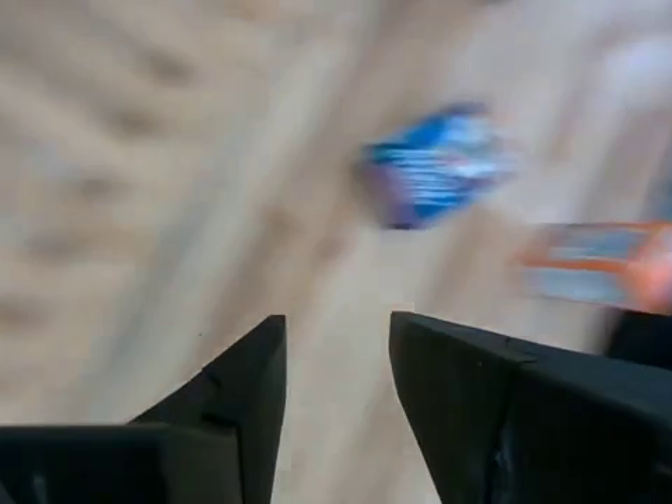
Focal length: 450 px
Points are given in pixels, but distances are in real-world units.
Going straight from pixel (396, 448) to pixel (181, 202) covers 30cm.
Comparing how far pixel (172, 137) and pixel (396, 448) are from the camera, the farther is pixel (396, 448).
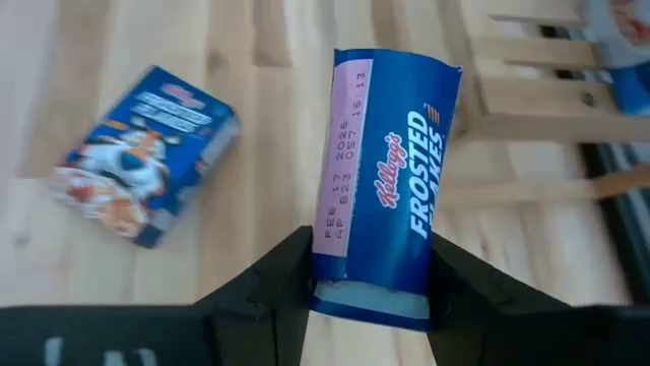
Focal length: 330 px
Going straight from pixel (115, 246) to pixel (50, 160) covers 9cm.
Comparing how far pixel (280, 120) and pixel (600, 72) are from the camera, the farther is pixel (280, 120).
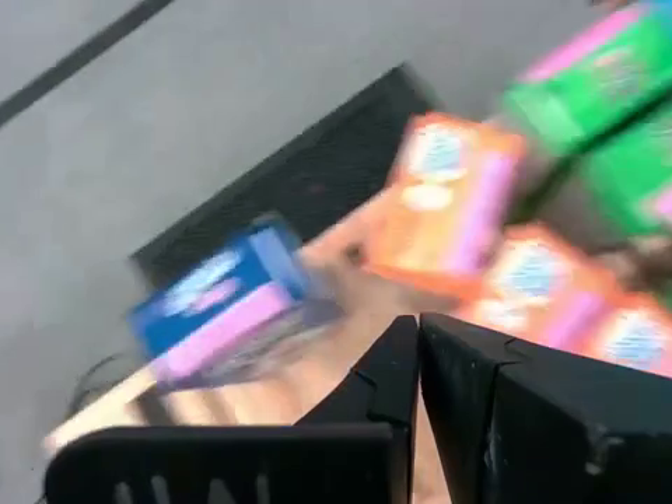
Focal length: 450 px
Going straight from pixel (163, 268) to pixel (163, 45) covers 110cm.
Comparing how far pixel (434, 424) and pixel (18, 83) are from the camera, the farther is pixel (18, 83).
